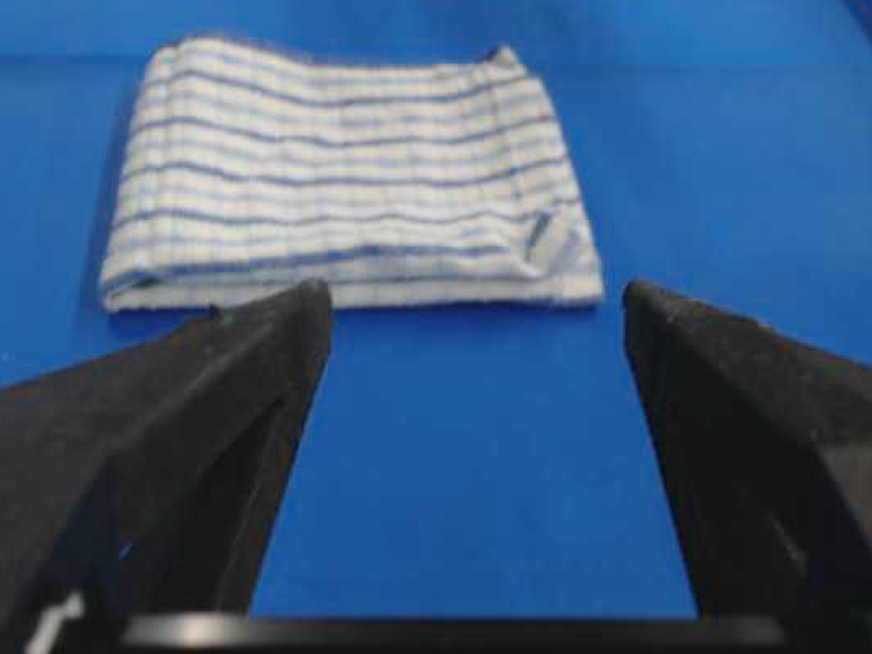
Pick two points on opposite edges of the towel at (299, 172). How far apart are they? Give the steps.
Physical span ≈ 18.5 cm
Opposite edges: (119, 175), (573, 169)
Apparent span = sqrt((573 - 119)^2 + (175 - 169)^2) = 454 px
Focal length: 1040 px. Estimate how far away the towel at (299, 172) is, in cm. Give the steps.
Depth = focal length * physical span / apparent span = 1040 * 18.5 / 454 = 42.4 cm
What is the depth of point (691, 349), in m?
0.125
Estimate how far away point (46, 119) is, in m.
0.447
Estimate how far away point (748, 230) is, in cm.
44.1
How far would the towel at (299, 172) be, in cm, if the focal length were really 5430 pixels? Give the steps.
Depth = focal length * physical span / apparent span = 5430 * 18.5 / 454 = 221.3 cm
